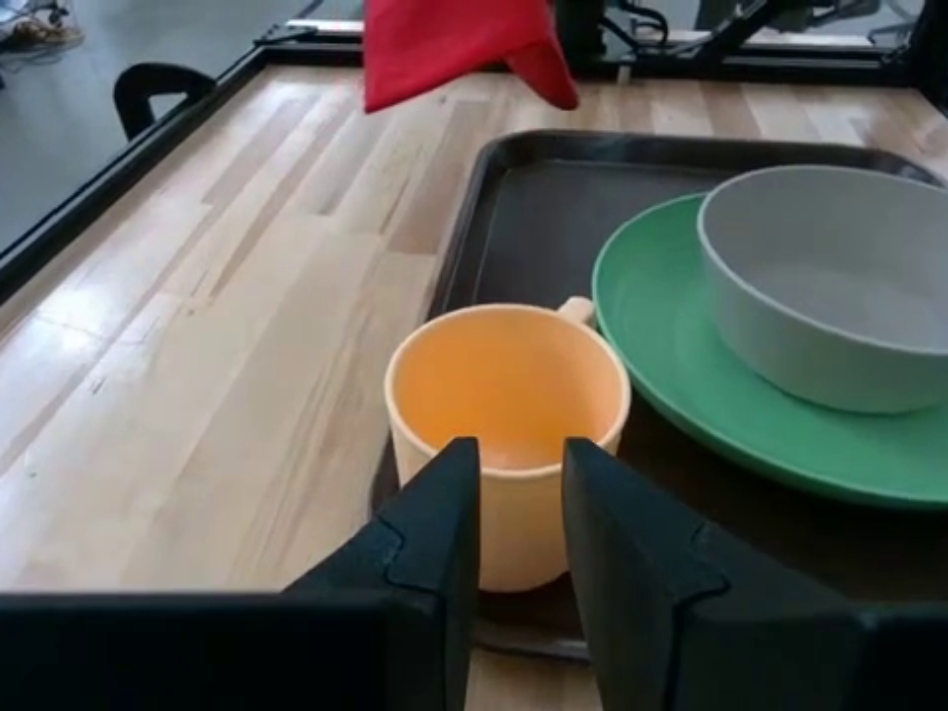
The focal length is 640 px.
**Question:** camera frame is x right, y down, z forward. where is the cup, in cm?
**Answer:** (1.6, 0.6, 27.2)

